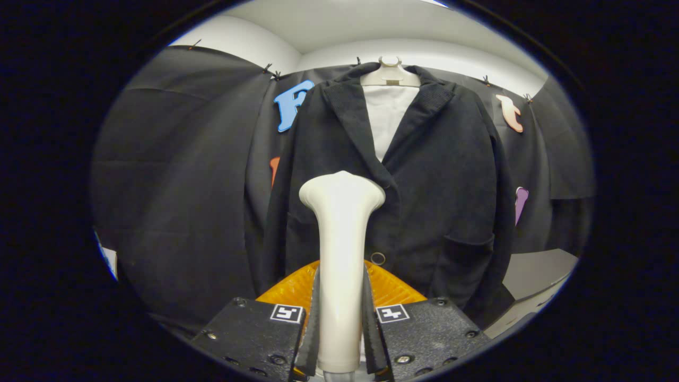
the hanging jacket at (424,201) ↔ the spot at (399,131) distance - 13 cm
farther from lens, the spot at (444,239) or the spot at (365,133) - the spot at (365,133)
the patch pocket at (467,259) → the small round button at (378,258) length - 13 cm
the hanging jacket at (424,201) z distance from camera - 21 cm
